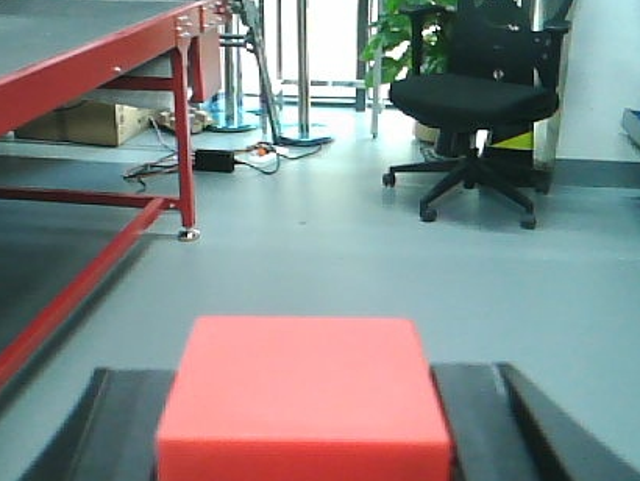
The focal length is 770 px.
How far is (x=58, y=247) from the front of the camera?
2.595m

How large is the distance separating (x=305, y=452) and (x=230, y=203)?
10.574 feet

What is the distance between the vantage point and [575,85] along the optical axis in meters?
3.504

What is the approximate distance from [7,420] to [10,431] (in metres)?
0.032

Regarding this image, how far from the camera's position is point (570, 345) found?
7.352 feet

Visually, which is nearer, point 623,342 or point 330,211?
point 623,342

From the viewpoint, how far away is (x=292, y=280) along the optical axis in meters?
2.609

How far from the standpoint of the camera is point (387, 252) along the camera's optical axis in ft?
9.296

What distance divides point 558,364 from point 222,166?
6.607 ft

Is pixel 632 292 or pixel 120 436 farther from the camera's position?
pixel 632 292

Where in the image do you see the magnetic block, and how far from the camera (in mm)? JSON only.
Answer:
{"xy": [305, 458], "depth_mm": 73}

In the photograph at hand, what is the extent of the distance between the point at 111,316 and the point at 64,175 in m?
1.601

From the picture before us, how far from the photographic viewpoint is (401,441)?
69 millimetres

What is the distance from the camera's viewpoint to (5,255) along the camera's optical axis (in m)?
2.541

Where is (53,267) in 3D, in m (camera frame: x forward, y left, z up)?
(2.454, 0.849, -0.087)

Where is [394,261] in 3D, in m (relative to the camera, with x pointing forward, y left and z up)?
(2.766, -0.264, -0.074)

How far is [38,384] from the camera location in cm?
182.6

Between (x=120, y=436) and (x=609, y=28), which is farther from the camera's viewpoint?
(x=609, y=28)
